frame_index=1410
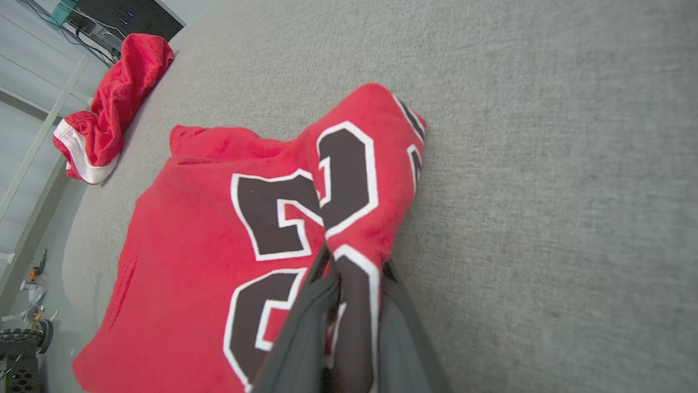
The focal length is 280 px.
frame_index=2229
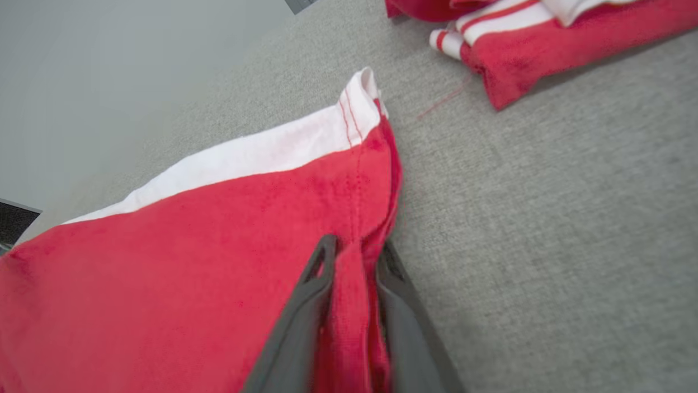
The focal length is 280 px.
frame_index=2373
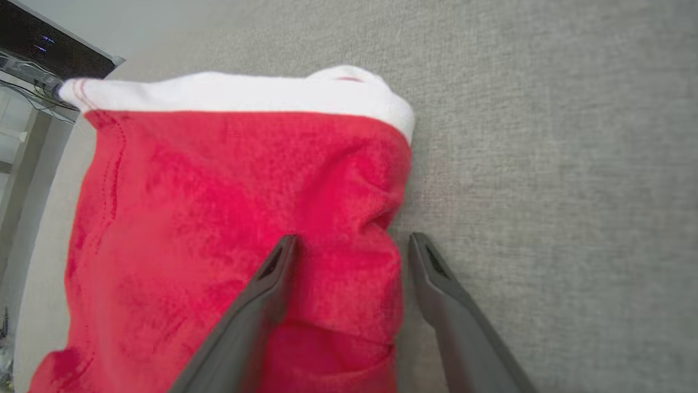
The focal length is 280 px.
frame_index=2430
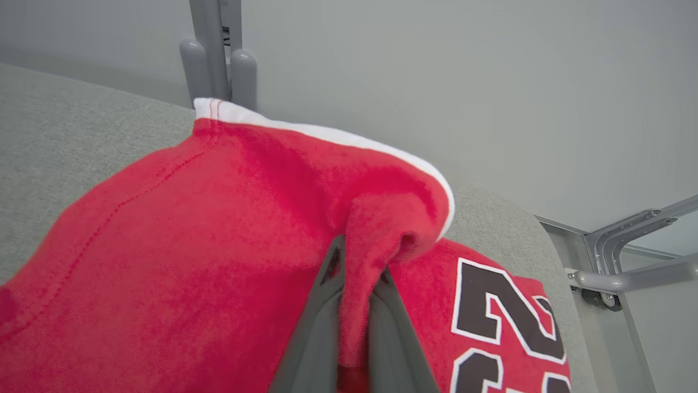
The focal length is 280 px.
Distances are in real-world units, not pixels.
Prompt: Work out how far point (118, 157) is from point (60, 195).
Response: Just about 4.1 cm.

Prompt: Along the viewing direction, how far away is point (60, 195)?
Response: About 16.3 cm from the camera.

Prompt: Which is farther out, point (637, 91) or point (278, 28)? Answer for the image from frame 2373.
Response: point (278, 28)

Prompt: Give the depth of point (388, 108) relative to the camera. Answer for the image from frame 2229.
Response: It's 13.3 cm away.

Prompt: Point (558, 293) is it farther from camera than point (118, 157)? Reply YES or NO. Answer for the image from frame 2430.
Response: YES

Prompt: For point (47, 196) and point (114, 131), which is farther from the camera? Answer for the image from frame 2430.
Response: Point (114, 131) sits farther back.

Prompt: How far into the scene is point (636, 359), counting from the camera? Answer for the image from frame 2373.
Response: Close to 6.0 cm.

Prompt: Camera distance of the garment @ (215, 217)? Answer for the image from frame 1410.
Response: It's 13.7 cm away.

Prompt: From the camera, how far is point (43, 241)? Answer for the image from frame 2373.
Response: Somewhere near 32.3 cm.

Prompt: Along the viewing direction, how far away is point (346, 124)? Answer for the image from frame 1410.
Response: Depth: 9.6 cm.

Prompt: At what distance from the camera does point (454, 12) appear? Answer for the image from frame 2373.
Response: Roughly 11.7 cm.

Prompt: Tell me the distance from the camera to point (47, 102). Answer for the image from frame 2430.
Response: Around 19.8 cm.

